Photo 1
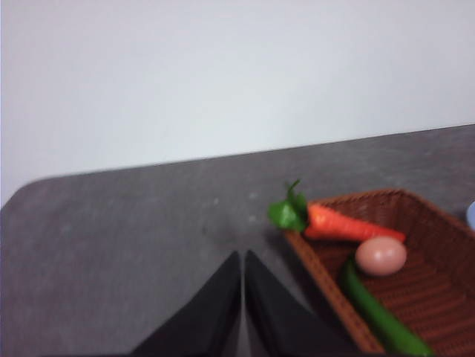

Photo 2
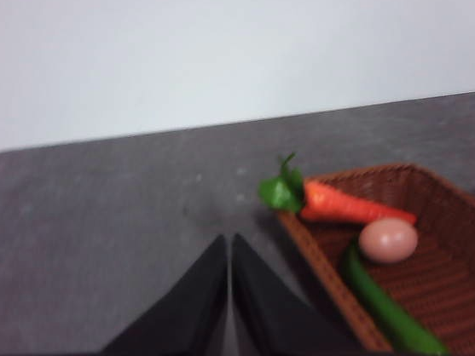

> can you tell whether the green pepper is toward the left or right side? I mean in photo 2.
right
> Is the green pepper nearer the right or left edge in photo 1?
right
